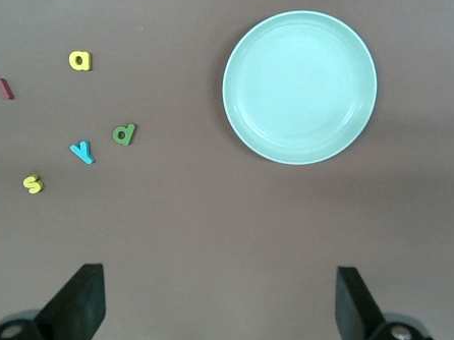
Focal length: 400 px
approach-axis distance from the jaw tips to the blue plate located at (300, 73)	37.0 cm
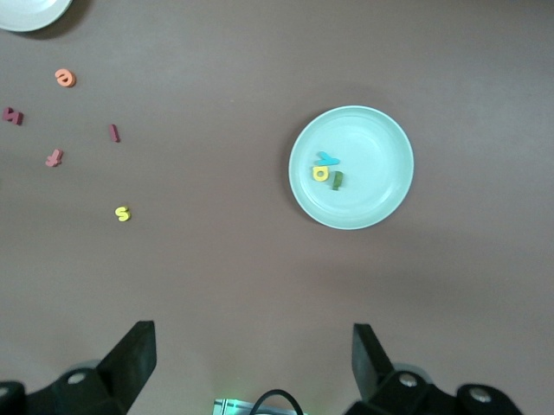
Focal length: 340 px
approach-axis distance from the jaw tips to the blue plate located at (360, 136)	39.3 cm
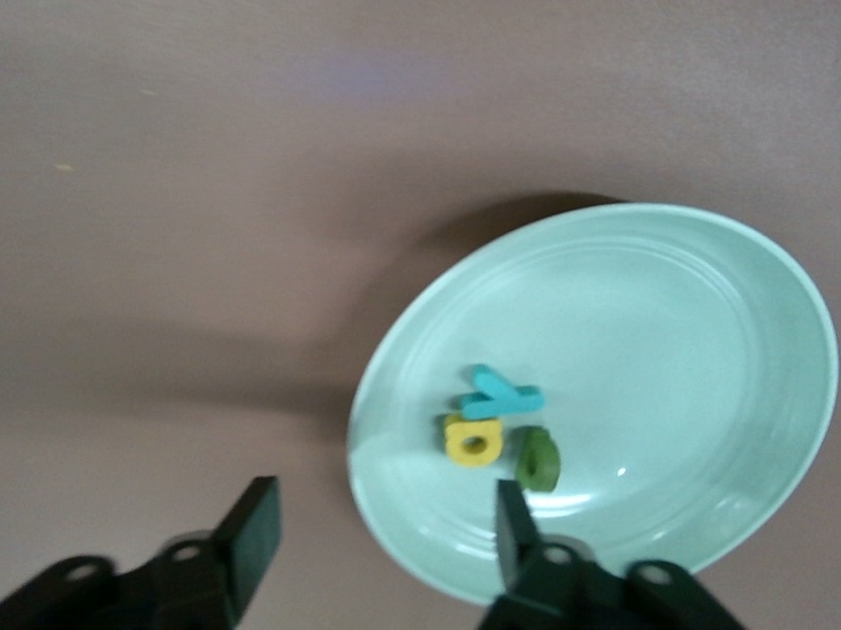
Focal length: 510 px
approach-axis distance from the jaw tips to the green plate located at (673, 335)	5.3 cm
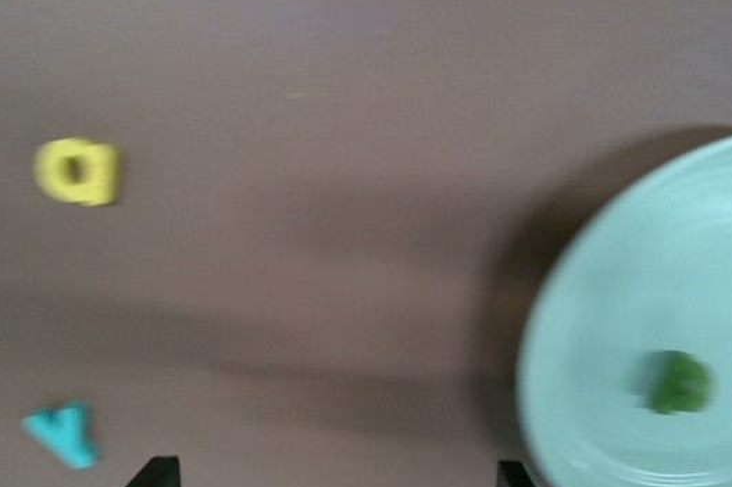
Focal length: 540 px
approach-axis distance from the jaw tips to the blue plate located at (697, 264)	7.8 cm
